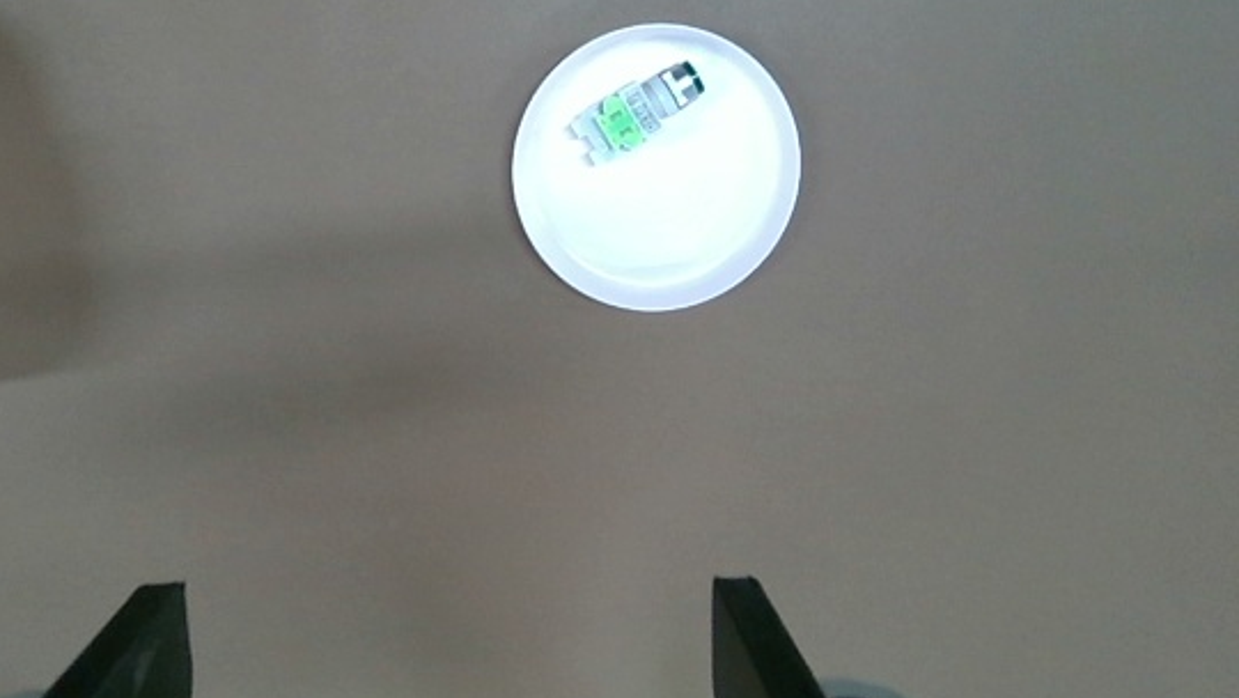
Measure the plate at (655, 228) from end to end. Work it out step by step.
Physical size: about 18.5 cm
Opposite edges: (526, 233), (785, 103)
Size in the image = sqrt((785 - 526)^2 + (233 - 103)^2) = 290 px
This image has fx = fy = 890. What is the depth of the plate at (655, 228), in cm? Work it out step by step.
Distance from the camera = focal length * physical size / size in the image = 890 * 18.5 / 290 = 56.8 cm
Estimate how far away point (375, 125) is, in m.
0.590
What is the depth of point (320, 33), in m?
0.579
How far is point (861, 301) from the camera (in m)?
0.602
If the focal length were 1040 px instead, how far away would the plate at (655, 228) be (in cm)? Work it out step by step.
Distance from the camera = focal length * physical size / size in the image = 1040 * 18.5 / 290 = 66.3 cm
